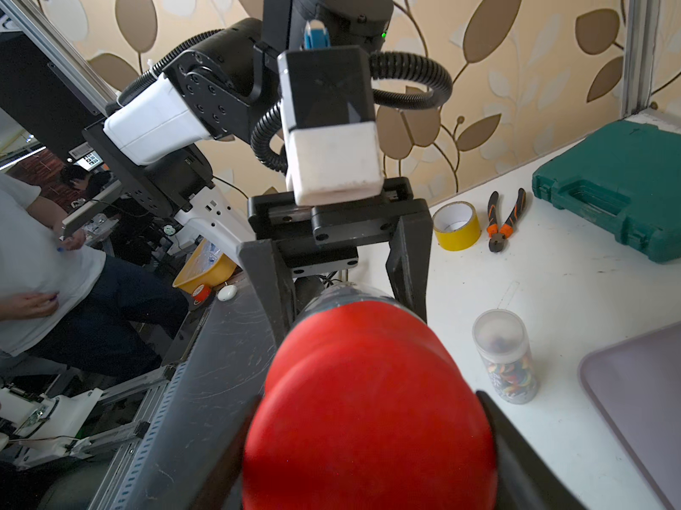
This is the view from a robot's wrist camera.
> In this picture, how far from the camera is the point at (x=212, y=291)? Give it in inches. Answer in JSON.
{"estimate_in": 39.8}
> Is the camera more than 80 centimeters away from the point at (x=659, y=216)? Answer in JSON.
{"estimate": false}
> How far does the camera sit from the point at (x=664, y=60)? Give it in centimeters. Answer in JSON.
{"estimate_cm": 49.9}
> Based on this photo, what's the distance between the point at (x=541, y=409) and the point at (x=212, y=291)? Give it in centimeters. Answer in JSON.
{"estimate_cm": 95.9}
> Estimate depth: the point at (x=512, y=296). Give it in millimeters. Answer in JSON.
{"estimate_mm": 443}
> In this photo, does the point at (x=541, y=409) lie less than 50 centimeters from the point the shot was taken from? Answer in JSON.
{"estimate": true}
